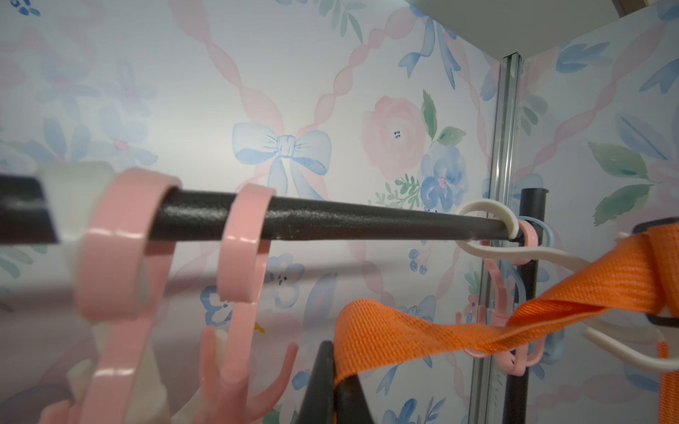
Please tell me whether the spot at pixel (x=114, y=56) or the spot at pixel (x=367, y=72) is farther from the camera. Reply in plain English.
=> The spot at pixel (x=367, y=72) is farther.
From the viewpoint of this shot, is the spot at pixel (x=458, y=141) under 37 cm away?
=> no
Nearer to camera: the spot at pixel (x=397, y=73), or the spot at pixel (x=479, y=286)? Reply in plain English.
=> The spot at pixel (x=397, y=73) sits closer.
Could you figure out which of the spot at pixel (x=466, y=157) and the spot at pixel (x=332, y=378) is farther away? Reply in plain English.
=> That would be the spot at pixel (x=466, y=157).
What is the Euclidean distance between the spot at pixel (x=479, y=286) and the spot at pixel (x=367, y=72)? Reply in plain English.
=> Somewhere around 52.8 cm.
